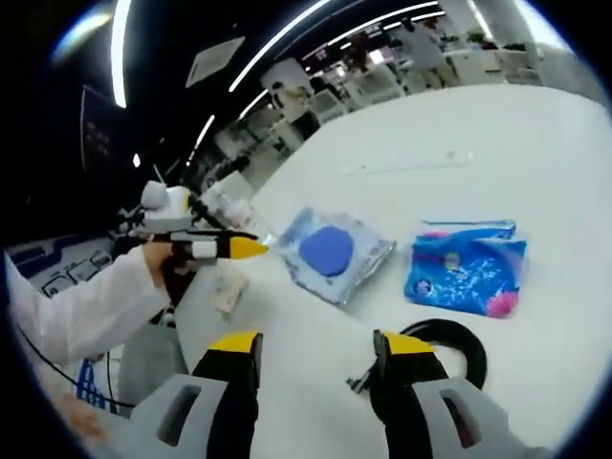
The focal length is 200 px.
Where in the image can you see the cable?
[457, 338]

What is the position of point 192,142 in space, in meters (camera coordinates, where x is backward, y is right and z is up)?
(-3.934, -3.087, 2.432)

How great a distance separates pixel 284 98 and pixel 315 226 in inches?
124.88

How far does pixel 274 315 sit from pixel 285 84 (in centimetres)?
343.8

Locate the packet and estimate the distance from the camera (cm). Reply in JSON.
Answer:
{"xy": [467, 268], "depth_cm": 16.3}

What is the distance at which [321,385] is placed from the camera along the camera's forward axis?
178 millimetres

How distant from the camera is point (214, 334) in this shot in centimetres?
34.7

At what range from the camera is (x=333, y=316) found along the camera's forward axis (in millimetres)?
235

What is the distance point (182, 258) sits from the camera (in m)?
0.23

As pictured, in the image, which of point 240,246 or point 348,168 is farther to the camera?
point 348,168

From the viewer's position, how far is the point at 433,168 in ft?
0.97

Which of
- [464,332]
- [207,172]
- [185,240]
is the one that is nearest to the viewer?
[464,332]

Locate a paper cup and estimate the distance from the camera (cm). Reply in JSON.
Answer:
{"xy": [229, 292], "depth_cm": 35.0}

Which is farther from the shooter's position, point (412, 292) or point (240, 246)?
point (240, 246)

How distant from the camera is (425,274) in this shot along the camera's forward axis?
191 mm

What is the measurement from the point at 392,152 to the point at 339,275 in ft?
1.04

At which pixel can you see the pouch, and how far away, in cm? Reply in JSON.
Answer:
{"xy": [360, 241], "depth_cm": 27.6}

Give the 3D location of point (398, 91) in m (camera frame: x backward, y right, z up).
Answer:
(-1.680, 0.919, 1.659)

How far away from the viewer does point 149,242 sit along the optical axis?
0.700ft

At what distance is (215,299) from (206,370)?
317 mm

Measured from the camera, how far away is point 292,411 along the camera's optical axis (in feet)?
0.55
